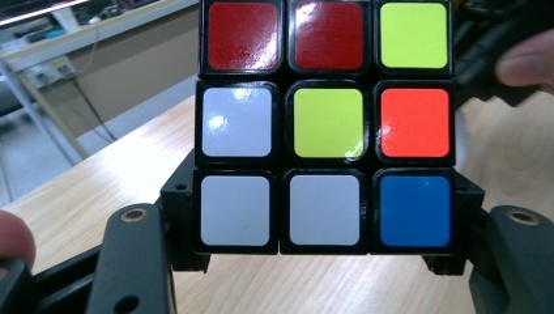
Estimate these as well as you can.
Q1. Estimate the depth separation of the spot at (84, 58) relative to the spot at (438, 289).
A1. About 1.091 m.

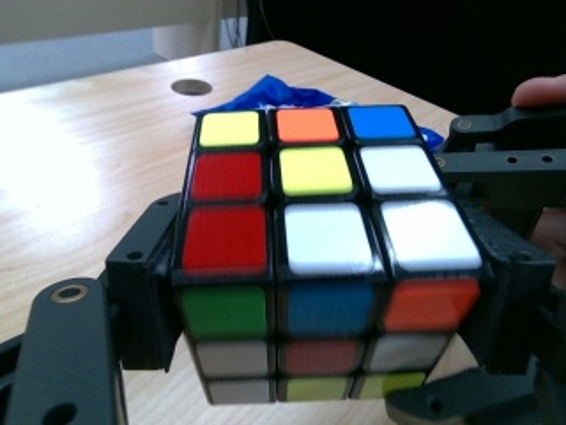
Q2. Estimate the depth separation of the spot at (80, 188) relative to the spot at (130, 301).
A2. About 0.224 m.

